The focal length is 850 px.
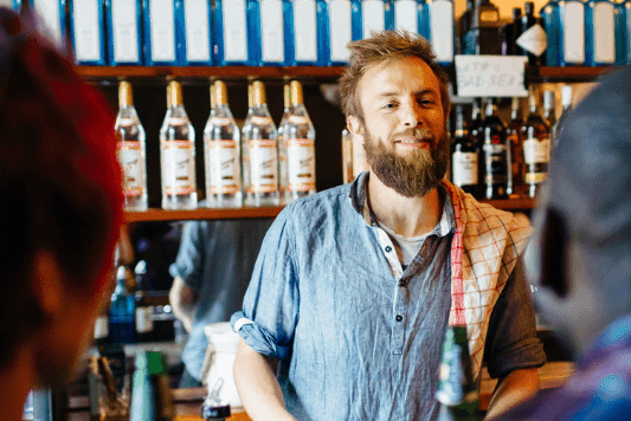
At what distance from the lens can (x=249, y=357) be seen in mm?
1756

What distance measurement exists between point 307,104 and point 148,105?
507mm

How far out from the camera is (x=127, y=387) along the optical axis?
92.9 inches

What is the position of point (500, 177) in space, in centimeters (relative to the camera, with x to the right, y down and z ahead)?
(58, -10, 267)

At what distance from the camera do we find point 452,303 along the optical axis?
5.82 feet

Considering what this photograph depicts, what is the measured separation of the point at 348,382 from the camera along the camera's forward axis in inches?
69.0

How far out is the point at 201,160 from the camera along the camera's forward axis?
286 cm

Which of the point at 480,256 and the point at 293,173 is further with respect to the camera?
the point at 293,173

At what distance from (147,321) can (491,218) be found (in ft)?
4.42

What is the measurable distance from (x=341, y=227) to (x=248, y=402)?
434 mm

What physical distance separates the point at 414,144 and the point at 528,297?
417mm

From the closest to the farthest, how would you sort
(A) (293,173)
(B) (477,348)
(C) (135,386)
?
(C) (135,386), (B) (477,348), (A) (293,173)

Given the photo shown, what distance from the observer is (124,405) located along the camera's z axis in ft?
7.61

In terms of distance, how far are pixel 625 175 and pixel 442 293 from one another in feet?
4.03

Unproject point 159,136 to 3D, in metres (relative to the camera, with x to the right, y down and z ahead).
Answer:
(-0.49, -0.23, 2.74)

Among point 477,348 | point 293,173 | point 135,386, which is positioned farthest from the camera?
point 293,173

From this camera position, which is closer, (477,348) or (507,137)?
(477,348)

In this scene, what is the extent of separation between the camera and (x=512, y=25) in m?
2.82

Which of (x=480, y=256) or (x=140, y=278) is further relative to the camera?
(x=140, y=278)

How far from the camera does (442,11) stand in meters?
2.60

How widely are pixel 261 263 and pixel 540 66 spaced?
1.27m

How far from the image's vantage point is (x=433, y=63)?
1.99m

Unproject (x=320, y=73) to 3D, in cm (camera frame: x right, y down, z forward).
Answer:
(1, -40, 251)
